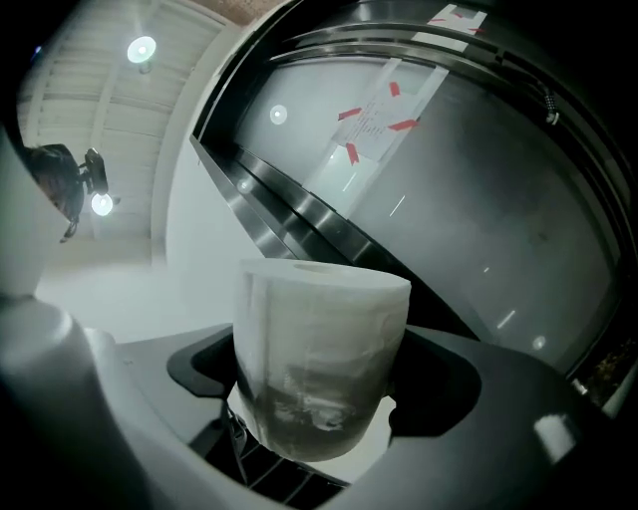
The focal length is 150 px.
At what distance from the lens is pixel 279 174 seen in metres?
0.65

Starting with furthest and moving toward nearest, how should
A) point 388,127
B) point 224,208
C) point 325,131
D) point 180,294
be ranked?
1. point 180,294
2. point 224,208
3. point 325,131
4. point 388,127

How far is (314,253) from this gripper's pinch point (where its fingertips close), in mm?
303

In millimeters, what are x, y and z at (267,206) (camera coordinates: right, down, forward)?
(-181, -164, 498)

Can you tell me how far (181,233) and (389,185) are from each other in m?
1.90

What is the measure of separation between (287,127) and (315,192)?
1.431 feet

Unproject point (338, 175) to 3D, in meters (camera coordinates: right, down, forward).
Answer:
(0.069, -0.283, 0.509)

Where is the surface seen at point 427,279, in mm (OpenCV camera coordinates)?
(314, 76, 381)

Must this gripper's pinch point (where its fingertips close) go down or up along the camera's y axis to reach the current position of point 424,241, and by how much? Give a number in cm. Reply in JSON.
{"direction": "up", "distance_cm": 8.7}

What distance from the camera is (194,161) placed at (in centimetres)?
103.8

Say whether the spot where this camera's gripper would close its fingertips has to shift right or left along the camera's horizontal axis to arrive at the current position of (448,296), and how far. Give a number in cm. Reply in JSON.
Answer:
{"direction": "right", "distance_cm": 37.8}

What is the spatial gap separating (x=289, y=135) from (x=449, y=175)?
70.0 centimetres

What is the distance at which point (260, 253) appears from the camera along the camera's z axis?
474 mm

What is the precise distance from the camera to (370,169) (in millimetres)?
445

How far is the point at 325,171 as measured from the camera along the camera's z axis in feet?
1.76

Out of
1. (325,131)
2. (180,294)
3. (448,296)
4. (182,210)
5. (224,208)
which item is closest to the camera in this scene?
(448,296)

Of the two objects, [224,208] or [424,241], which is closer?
[424,241]

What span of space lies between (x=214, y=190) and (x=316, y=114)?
2.147 ft

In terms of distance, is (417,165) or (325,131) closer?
(417,165)

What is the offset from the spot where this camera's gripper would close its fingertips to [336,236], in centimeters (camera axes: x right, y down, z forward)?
(6.7, -11.2, 41.5)

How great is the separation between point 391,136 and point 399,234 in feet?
1.07

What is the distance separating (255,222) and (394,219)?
0.41m

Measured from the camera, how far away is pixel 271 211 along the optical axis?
1.581 ft

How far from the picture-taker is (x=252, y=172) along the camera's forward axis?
2.513 feet

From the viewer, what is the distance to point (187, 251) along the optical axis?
1117mm

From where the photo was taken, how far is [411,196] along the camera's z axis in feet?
1.27
